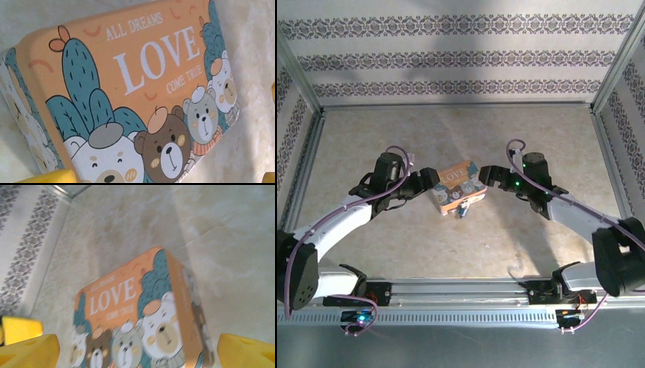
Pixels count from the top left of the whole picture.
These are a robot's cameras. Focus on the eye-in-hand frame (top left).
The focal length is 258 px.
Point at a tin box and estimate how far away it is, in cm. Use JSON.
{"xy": [138, 107], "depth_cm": 16.4}
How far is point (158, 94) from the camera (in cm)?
17.7
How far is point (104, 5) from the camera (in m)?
0.233
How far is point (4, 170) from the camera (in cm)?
17.1
